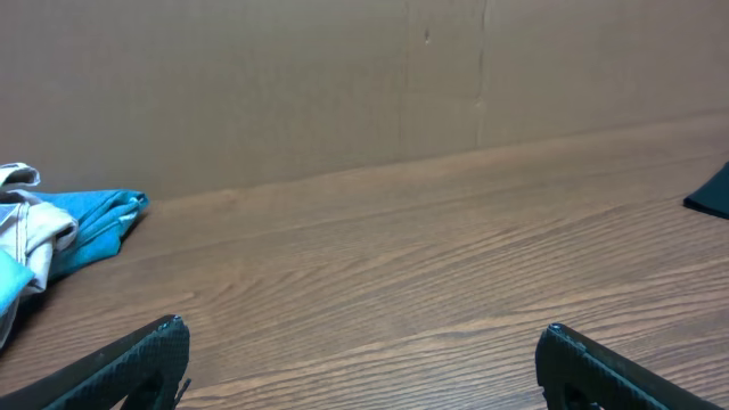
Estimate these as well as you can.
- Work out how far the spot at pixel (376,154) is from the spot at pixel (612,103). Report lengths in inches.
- 19.2 inches
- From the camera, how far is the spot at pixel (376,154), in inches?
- 25.3 inches
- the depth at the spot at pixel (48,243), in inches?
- 15.1 inches
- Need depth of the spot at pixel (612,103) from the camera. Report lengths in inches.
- 28.4 inches
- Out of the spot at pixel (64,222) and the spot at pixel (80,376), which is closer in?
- the spot at pixel (80,376)
